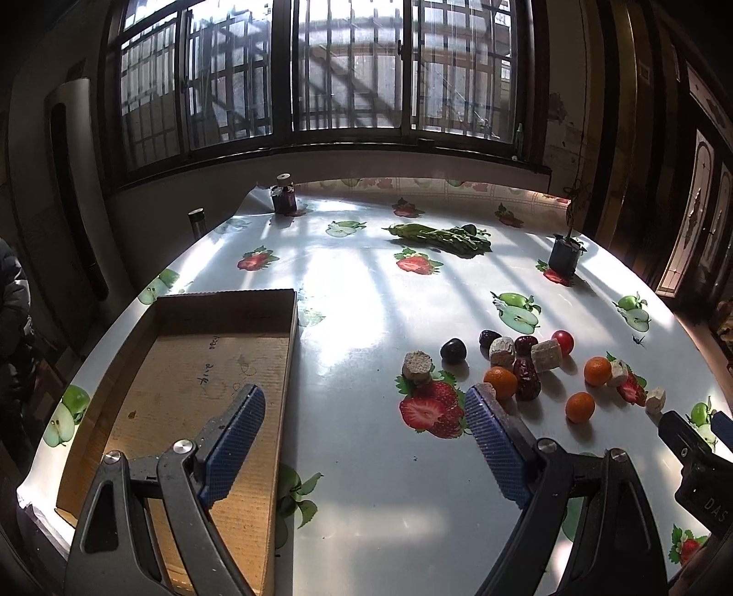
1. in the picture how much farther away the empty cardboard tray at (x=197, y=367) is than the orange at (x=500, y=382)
Roughly 4cm farther from the camera.
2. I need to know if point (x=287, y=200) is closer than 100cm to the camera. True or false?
True.
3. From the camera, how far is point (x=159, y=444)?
Close to 18cm.
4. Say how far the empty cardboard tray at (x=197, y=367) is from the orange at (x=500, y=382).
approx 30cm
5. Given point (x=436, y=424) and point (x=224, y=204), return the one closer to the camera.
Point (x=436, y=424) is closer.
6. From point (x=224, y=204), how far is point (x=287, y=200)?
My estimate is 93cm.
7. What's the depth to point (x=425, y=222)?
Maybe 60cm.
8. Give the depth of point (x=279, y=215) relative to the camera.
About 64cm.
